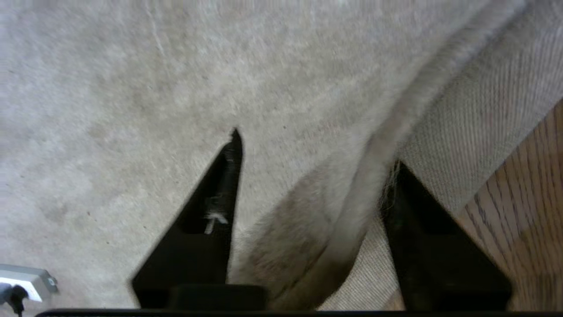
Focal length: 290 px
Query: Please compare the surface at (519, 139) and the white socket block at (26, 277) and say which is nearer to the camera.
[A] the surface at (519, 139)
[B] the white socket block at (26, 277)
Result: [A] the surface at (519, 139)
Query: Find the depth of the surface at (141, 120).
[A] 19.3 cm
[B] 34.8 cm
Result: [B] 34.8 cm
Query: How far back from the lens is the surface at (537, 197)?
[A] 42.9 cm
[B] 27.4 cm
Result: [B] 27.4 cm
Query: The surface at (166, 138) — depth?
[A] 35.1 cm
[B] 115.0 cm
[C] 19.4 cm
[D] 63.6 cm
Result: [A] 35.1 cm
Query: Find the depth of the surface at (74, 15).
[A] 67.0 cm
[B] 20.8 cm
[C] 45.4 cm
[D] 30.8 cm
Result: [D] 30.8 cm
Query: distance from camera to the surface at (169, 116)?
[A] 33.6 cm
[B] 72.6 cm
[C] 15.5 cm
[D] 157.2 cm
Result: [A] 33.6 cm
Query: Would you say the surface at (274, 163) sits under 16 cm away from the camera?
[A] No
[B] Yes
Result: [A] No
